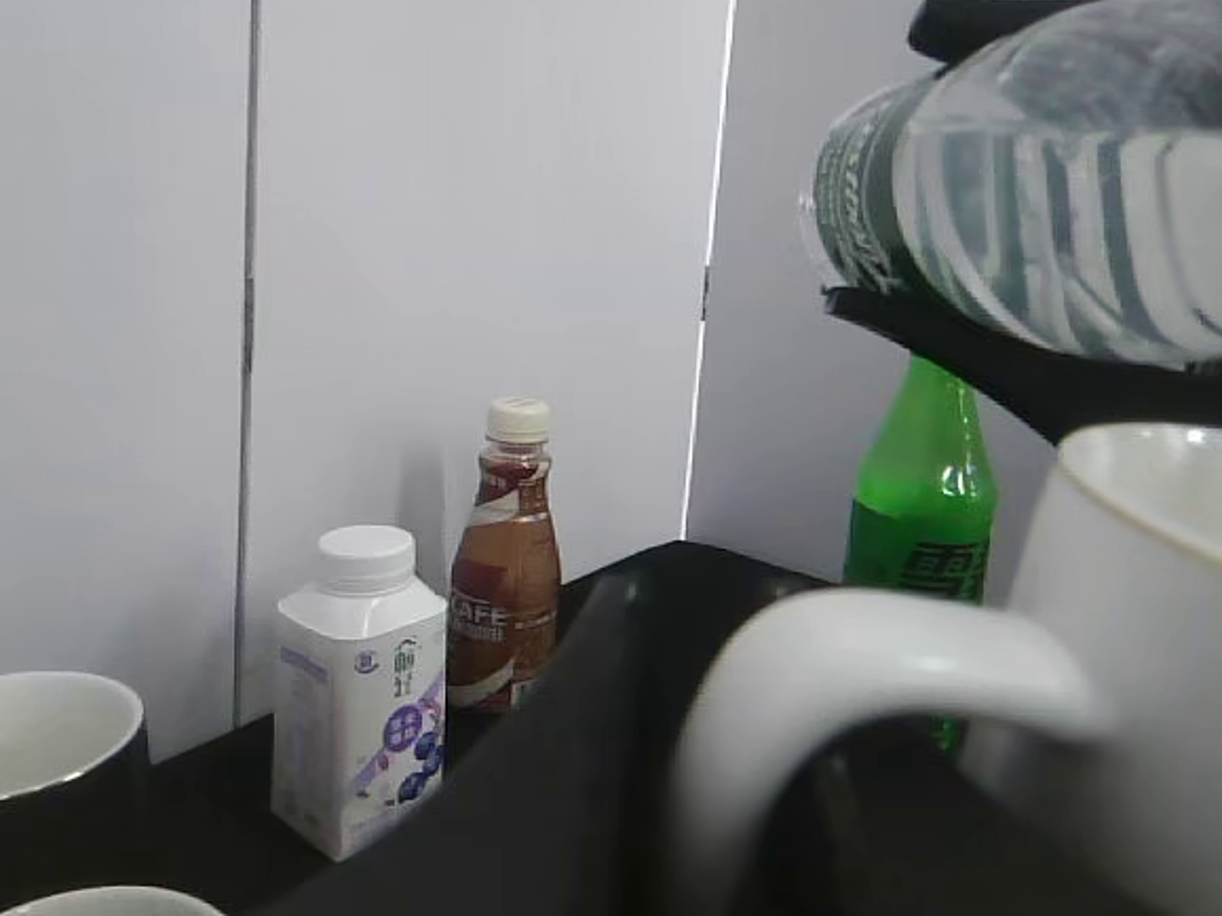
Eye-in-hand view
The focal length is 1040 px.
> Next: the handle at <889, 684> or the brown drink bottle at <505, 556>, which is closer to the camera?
handle
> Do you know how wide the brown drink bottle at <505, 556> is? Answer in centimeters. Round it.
5
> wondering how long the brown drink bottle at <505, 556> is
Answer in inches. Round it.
6
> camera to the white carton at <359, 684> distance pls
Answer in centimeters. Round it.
41
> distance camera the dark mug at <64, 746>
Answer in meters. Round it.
0.36
